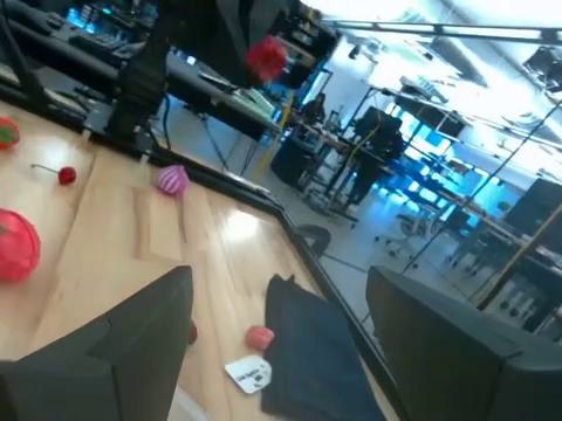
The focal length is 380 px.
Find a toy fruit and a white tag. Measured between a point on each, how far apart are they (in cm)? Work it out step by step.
Toy fruit: at (1, 239), depth ≈ 29.1 cm
White tag: at (248, 370), depth ≈ 36.3 cm
Gap in the image plane ≈ 23.1 cm
Depth gap = 36.3 - 29.1 = 7.2 cm
Distance = sqrt(gap in the image plane^2 + depth gap^2) = sqrt(23.1^2 + 7.2^2) = 24.2 cm
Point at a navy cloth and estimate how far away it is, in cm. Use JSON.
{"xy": [319, 391], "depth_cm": 37.2}
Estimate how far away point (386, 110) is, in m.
4.684
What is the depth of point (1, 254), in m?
0.290
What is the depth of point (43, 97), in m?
0.638
